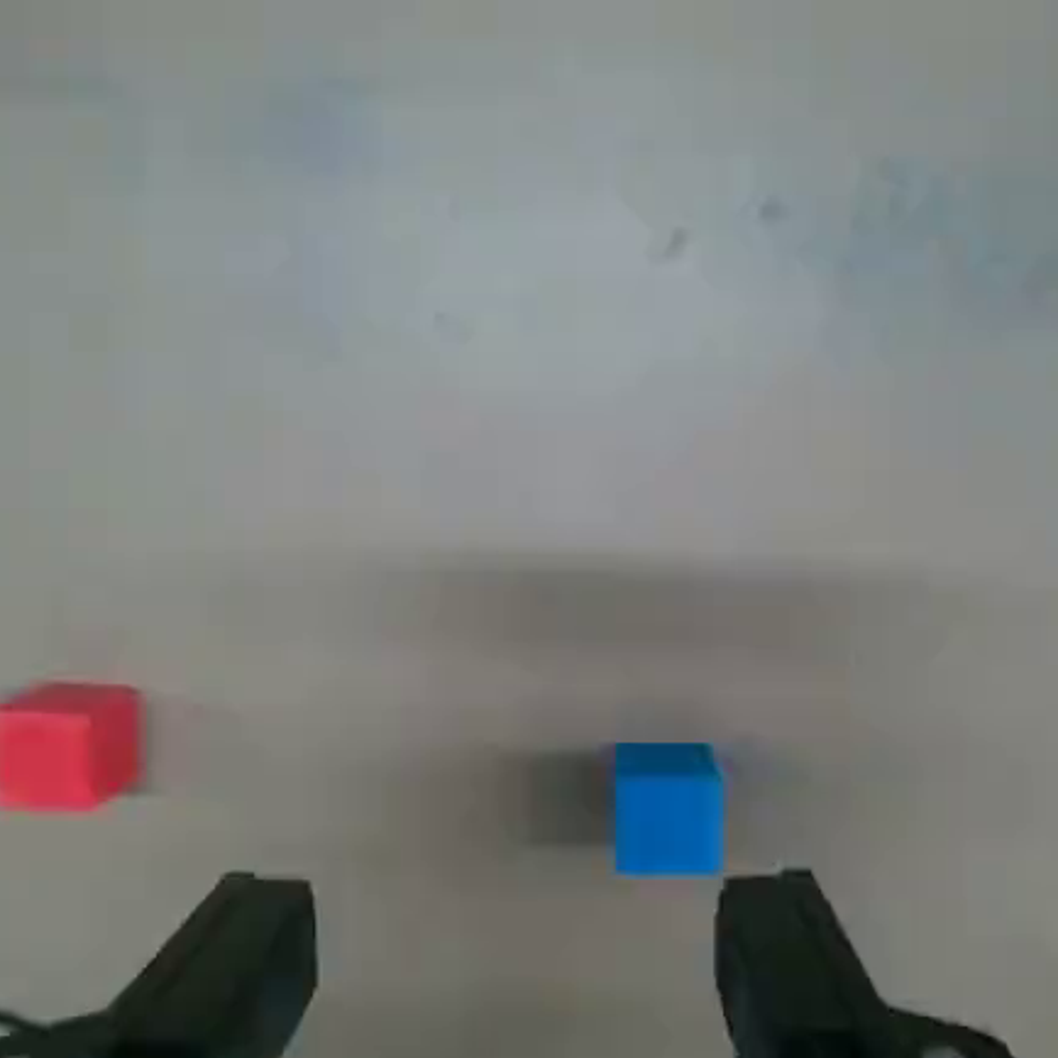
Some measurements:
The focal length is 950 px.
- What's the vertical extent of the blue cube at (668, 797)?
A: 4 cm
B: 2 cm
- A
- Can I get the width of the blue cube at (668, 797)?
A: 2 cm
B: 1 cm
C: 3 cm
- C
